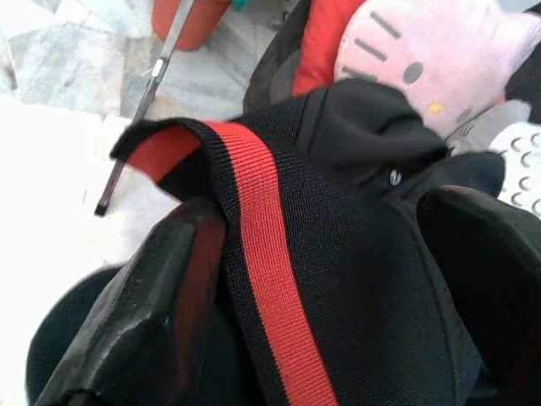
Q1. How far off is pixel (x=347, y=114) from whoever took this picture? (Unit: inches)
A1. 5.7

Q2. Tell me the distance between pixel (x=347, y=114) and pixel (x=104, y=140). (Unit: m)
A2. 0.922

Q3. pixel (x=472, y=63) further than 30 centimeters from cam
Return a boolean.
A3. True

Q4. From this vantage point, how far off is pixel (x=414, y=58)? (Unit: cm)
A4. 68.3

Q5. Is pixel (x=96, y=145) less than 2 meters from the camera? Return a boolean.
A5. True

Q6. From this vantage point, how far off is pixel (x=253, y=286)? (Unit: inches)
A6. 3.6

